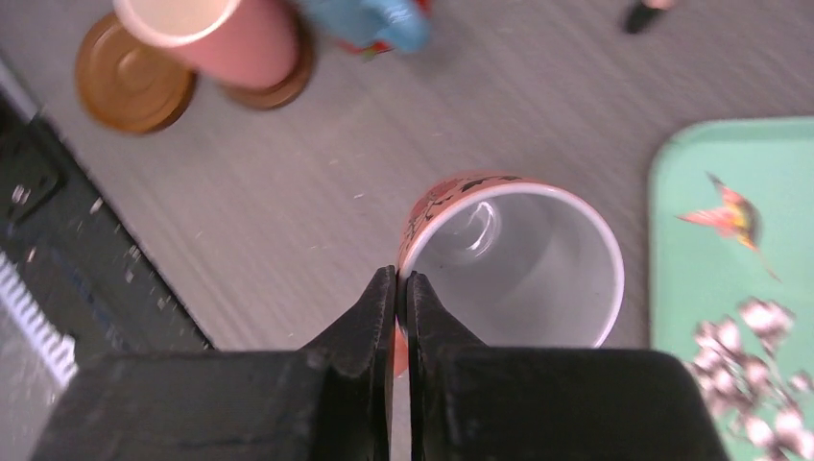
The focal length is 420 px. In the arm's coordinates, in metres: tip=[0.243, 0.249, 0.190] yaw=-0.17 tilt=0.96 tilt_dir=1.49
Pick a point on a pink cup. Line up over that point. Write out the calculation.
Pink cup: pixel (229, 36)
Going straight down, the gripper lands at: (433, 271)
Gap right in the image ≈ -0.115 m
Gap up in the image ≈ 0.140 m
Image right, in the arm's axes = (cos(yaw), sin(yaw)) = (cos(-0.17), sin(-0.17)) = (0.986, -0.169)
Image up, in the arm's axes = (-sin(yaw), cos(yaw)) = (0.169, 0.986)
Move = gap right · image right + gap up · image up = -0.115 · (0.986, -0.169) + 0.140 · (0.169, 0.986) = (-0.090, 0.157) m
Target = tip + move = (0.243, 0.249) + (-0.090, 0.157) = (0.153, 0.406) m
Length of the move = √((-0.090)² + 0.157²) = 0.181 m
Lined up already (within 0.02 m)? 0.181 ≥ 0.02, so no
